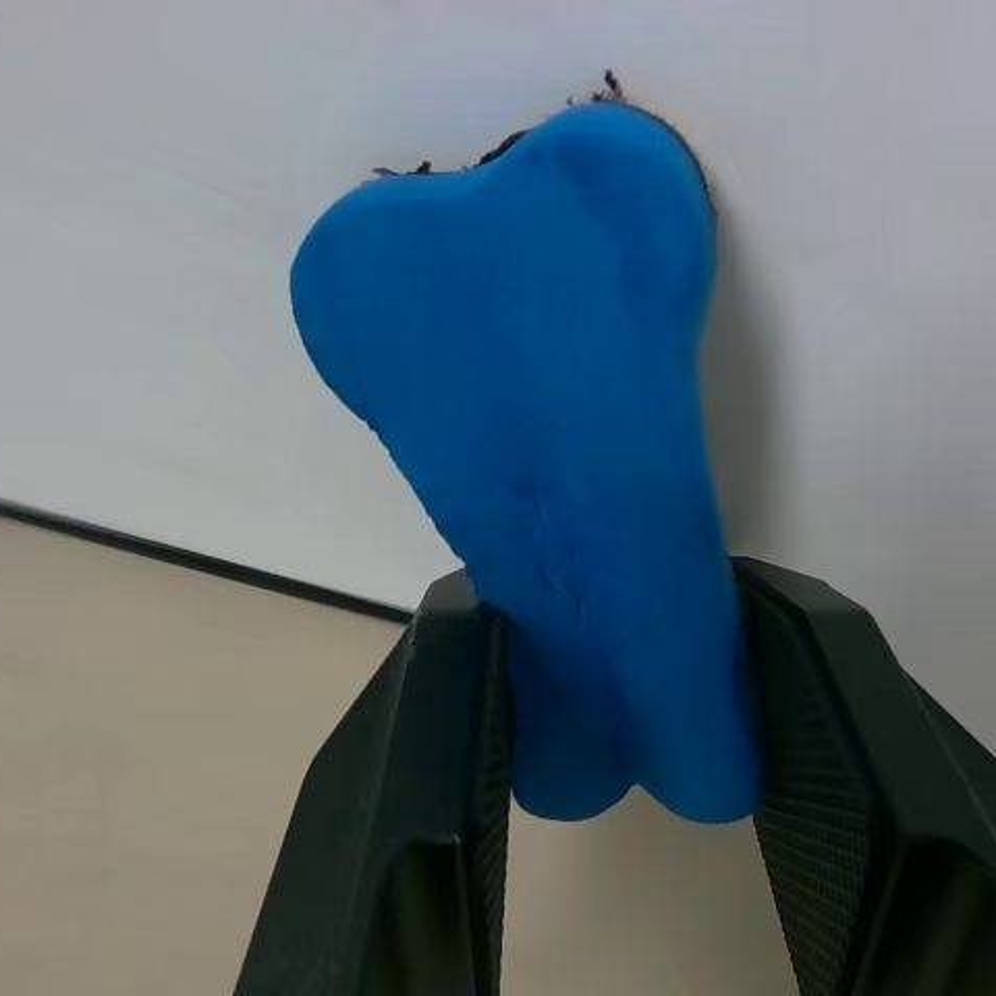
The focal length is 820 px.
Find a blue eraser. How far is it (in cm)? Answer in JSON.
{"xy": [503, 312], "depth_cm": 7.2}
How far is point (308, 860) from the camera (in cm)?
6.1
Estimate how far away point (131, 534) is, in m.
0.13
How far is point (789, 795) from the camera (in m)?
0.07
